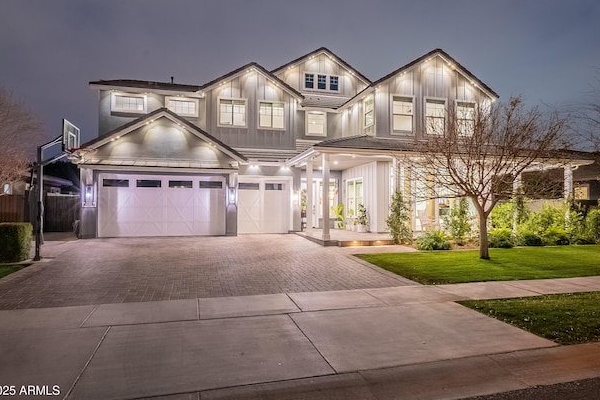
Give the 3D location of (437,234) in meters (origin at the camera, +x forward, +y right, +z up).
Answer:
(13.51, 4.76, -1.19)

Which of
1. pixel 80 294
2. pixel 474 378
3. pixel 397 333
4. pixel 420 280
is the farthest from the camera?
pixel 420 280

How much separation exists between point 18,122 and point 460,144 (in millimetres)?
18793

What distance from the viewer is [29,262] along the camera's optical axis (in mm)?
10642

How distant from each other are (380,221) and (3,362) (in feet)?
47.5

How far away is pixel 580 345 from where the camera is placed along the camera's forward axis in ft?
15.7

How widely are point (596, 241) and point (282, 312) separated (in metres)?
14.6

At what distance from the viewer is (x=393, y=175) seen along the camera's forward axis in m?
15.7

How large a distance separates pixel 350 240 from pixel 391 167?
440 cm

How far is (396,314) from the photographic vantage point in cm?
604

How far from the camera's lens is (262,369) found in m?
4.10

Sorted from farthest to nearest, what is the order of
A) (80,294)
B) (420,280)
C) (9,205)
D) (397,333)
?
1. (9,205)
2. (420,280)
3. (80,294)
4. (397,333)

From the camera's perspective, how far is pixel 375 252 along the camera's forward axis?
41.5 feet

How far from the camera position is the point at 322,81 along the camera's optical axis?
22869 mm

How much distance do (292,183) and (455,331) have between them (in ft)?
47.2

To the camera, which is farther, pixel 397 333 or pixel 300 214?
pixel 300 214

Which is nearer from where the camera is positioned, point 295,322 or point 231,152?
point 295,322

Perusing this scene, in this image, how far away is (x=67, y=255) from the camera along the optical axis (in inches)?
467

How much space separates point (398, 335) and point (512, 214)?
12630 mm

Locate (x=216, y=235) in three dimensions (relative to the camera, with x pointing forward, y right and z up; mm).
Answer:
(17689, -3732, -1586)

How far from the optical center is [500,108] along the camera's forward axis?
1192cm

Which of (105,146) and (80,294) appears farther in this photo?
(105,146)

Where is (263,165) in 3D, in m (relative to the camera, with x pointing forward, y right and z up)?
(18.79, -1.74, 1.65)
